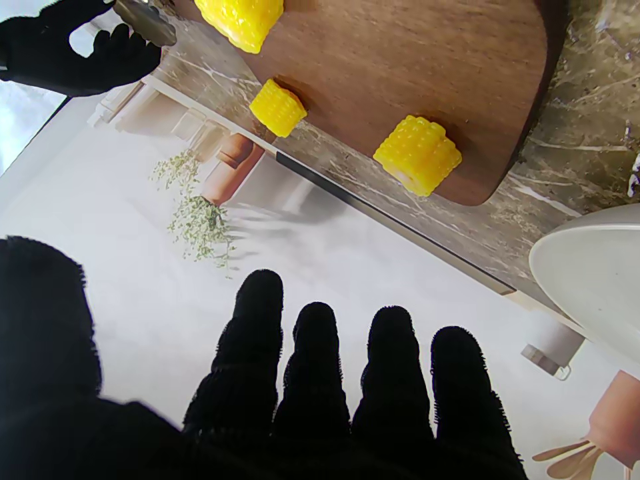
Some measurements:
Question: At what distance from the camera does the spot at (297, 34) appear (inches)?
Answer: 9.7 in

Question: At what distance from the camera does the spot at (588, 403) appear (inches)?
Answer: 19.4 in

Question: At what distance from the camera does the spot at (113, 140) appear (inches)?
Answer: 34.8 in

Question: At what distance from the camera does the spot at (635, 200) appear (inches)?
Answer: 8.0 in

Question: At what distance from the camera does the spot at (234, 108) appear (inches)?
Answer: 23.5 in

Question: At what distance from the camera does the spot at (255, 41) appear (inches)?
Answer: 8.8 in

